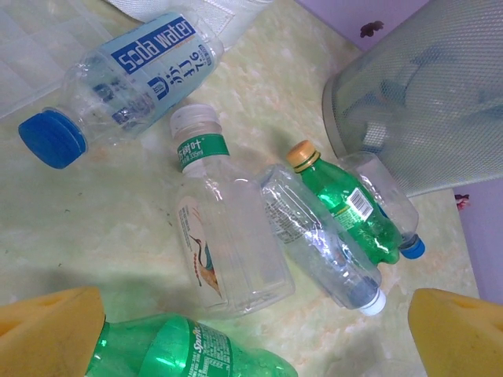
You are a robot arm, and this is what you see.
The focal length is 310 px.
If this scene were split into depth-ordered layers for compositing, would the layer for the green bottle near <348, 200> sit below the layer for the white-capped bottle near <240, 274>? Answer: yes
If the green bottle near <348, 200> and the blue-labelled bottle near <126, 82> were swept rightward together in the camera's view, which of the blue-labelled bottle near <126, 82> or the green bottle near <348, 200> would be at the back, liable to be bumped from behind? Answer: the blue-labelled bottle
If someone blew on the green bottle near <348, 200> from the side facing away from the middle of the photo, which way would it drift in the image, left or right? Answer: left
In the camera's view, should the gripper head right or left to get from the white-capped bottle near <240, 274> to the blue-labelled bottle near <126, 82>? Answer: left
